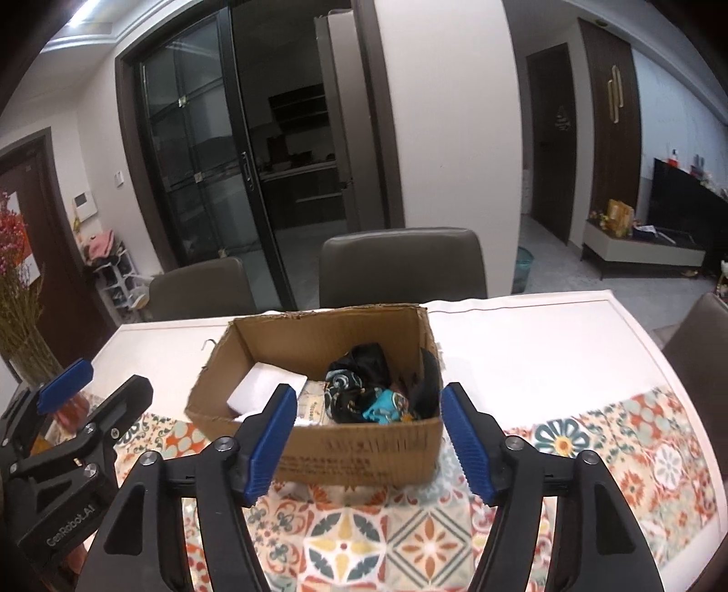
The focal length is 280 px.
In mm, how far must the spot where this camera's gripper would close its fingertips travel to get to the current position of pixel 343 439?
97

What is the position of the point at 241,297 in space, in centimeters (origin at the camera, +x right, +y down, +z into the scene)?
(-31.5, -4.0, 64.8)

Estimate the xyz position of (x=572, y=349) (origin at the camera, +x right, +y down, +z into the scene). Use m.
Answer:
(0.357, 0.062, 0.395)

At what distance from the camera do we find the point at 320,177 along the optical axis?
2967 millimetres

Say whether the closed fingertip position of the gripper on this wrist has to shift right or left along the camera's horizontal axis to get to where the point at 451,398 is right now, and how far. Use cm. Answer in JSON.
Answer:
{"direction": "right", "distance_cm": 3.2}

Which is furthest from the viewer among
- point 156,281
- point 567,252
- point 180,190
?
point 567,252

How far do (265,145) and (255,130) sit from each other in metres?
0.254

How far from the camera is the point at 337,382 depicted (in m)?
0.303

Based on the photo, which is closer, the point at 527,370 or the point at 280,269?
the point at 527,370

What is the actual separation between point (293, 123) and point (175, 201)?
2170 mm

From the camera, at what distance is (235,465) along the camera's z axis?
0.233ft

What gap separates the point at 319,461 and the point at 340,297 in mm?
450

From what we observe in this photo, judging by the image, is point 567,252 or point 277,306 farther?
point 567,252

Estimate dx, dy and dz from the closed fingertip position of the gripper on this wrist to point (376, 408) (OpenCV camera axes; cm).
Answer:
(0.6, 5.0, 11.7)

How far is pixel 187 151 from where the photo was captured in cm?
116.9

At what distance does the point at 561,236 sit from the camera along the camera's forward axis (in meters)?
2.380

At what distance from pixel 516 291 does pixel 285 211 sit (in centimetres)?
275.8

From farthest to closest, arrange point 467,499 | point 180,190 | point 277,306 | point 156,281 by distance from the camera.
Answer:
point 277,306 > point 180,190 > point 156,281 > point 467,499

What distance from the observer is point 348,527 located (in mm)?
245

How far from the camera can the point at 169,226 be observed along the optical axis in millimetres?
1446

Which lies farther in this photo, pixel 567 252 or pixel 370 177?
pixel 567 252

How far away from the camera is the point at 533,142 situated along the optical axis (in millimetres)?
2492

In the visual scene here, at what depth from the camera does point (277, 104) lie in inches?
100.12

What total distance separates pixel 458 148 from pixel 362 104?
20.80 inches

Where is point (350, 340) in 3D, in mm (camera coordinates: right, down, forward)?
(-22, 32, 334)

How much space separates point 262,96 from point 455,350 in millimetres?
3642

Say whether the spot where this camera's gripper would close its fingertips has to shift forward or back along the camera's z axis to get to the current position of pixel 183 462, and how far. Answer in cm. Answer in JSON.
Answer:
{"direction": "back", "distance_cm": 6.1}
